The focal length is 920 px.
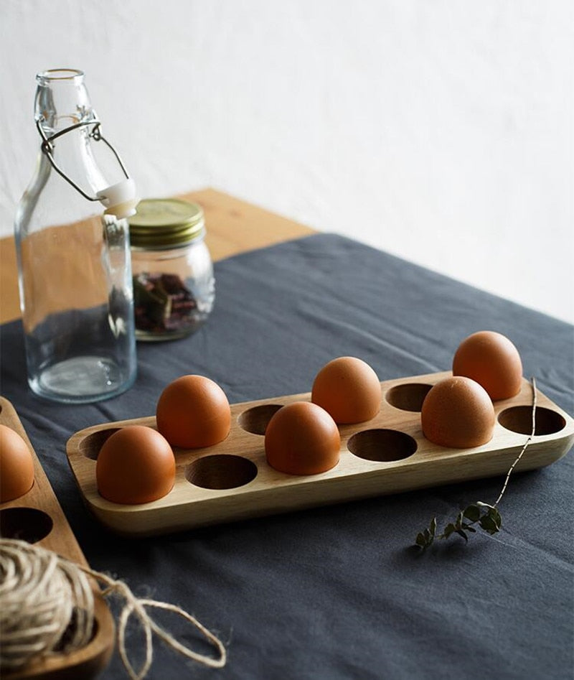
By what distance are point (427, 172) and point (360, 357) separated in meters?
1.37

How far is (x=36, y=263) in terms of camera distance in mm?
902

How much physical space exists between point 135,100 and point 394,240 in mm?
815

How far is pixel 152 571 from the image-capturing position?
2.08ft

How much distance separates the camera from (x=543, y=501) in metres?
0.73

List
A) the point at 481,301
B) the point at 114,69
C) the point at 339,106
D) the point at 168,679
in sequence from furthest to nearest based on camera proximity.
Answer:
the point at 339,106 → the point at 114,69 → the point at 481,301 → the point at 168,679

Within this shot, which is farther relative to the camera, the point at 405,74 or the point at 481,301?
the point at 405,74

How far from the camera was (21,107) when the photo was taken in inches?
60.1

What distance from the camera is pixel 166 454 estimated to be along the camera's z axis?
25.9 inches

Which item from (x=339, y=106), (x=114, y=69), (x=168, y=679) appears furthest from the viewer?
(x=339, y=106)

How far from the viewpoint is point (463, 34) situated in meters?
2.13

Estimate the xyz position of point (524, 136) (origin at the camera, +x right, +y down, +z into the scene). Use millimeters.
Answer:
(572, -490, 2211)

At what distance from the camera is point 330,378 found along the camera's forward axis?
2.52 ft

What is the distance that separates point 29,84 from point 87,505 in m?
1.06

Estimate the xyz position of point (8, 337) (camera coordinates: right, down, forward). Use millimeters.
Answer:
(-312, -2, 1028)

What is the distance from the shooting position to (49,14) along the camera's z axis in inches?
60.2

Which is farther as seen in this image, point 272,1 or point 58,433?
point 272,1

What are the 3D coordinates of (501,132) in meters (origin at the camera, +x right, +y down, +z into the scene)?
(0.52, -0.50, 2.22)

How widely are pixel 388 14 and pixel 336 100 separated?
0.73 feet

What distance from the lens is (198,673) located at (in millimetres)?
547

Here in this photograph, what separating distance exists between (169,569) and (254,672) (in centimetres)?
11

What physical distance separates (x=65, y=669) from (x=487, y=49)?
194 centimetres
